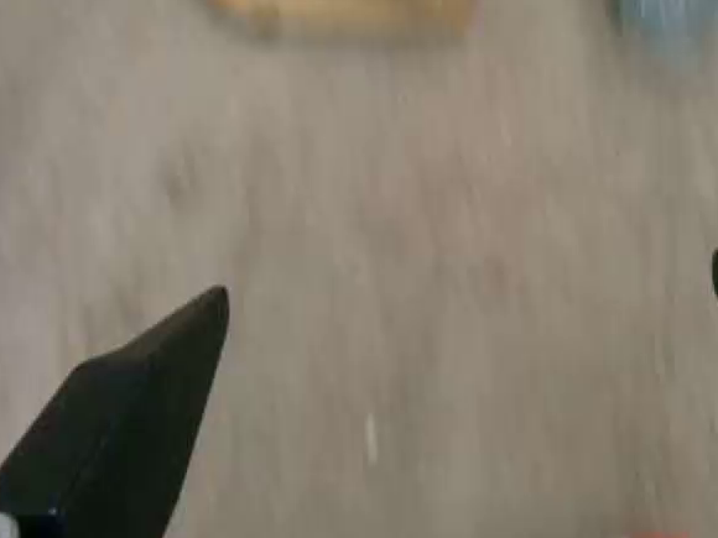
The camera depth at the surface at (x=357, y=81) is 13.5 inches.
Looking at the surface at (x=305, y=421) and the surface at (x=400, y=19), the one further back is the surface at (x=400, y=19).
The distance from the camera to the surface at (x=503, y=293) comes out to 11.6 inches.
